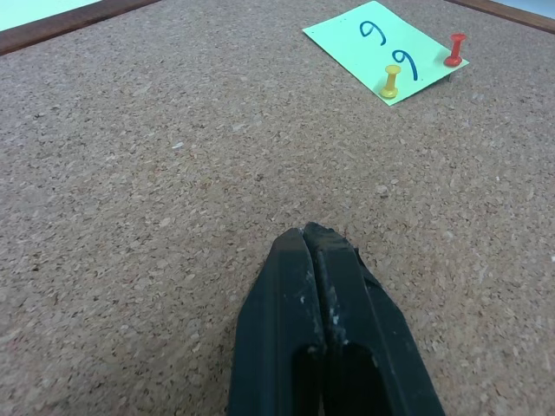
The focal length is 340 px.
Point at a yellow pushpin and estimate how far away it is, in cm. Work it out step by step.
Location: (390, 82)
Edge pixels: (387, 97), (394, 65)
Apparent size = sqrt((394 - 387)^2 + (97 - 65)^2) = 33 px
True size: about 1.4 cm
Depth = focal length * true size / apparent size = 340 * 1.4 / 33 = 14.4 cm
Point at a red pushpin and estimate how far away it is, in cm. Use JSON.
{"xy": [455, 51], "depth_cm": 16.5}
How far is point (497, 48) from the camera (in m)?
0.197
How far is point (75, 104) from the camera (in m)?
0.141
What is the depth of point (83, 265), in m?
0.097
